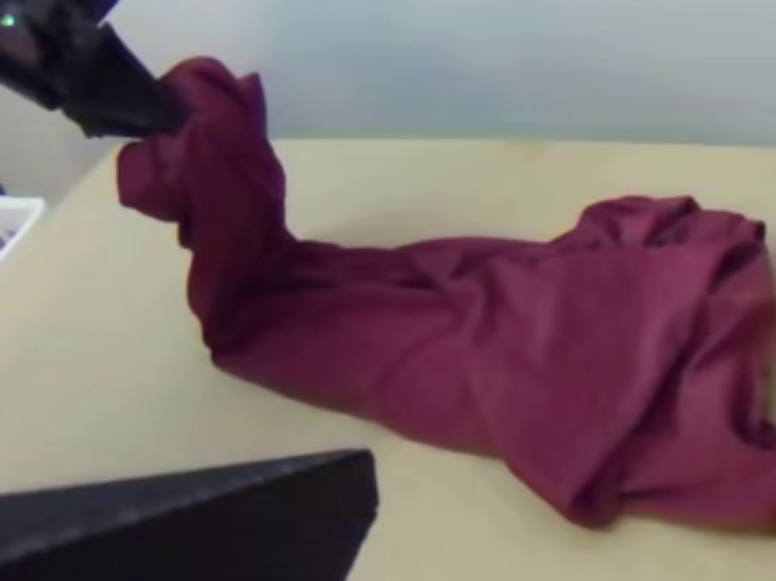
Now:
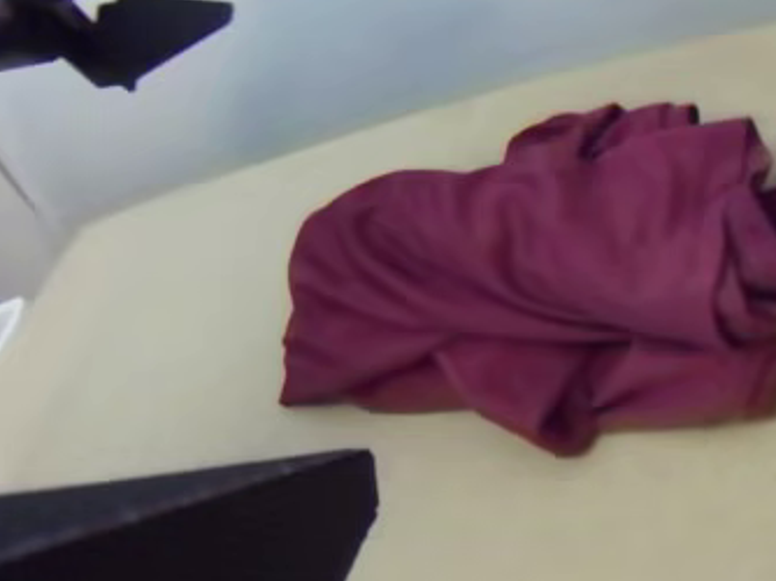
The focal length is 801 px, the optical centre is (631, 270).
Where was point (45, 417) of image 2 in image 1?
[51, 334]
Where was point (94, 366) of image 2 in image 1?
[112, 298]
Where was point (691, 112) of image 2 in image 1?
[763, 232]
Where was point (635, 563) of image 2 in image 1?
out of view
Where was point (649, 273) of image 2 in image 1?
[701, 384]
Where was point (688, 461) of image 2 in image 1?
[699, 562]
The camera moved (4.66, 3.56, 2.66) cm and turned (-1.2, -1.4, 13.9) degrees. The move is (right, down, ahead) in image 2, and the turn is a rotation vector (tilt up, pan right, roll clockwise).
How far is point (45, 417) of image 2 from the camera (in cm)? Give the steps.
Match in image 1: (51, 334)
Lens distortion: too large to triangulate
Depth ≈ 56.5 cm
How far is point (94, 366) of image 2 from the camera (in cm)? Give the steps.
Match in image 1: (112, 298)
Lens distortion: too large to triangulate
Depth ≈ 58.3 cm
